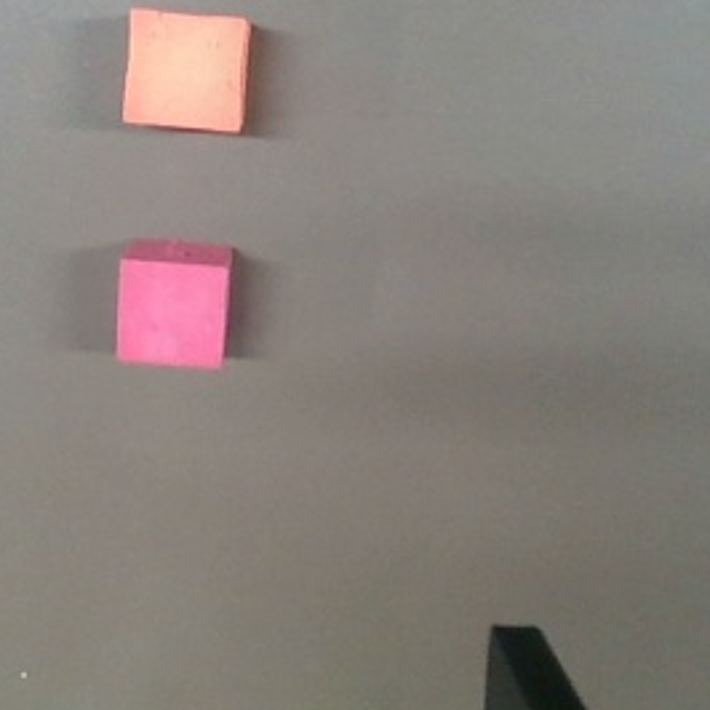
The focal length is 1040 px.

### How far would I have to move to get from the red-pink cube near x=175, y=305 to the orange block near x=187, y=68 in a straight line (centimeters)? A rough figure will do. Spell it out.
thirteen centimetres

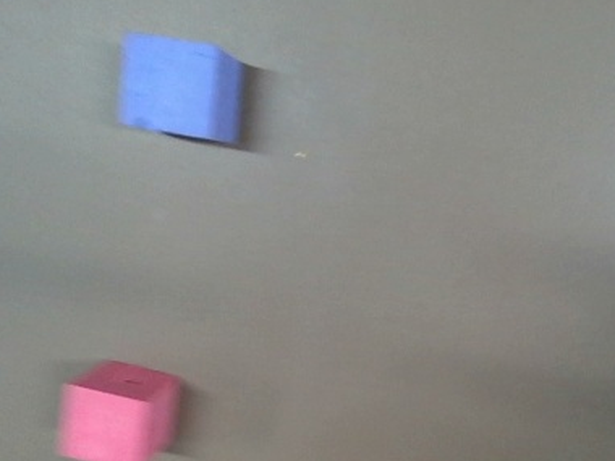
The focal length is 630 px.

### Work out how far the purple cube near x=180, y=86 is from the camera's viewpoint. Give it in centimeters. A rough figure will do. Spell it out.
forty-one centimetres

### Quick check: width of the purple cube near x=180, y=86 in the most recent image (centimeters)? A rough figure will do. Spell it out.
six centimetres

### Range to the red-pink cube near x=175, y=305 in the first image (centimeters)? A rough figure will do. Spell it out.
fifty-eight centimetres

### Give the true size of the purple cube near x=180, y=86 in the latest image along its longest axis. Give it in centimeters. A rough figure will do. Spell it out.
nine centimetres

